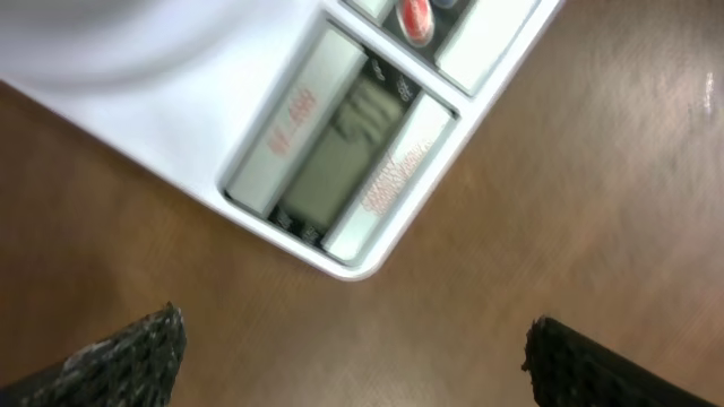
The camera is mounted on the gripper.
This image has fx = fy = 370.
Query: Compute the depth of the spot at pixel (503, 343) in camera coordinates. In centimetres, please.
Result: 16.0
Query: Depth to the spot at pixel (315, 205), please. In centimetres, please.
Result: 12.8
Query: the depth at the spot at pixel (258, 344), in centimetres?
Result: 15.8
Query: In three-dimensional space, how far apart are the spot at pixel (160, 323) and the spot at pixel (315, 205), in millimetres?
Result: 60
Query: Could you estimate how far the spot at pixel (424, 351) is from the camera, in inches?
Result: 6.3
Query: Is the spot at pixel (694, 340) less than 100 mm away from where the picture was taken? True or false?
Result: false
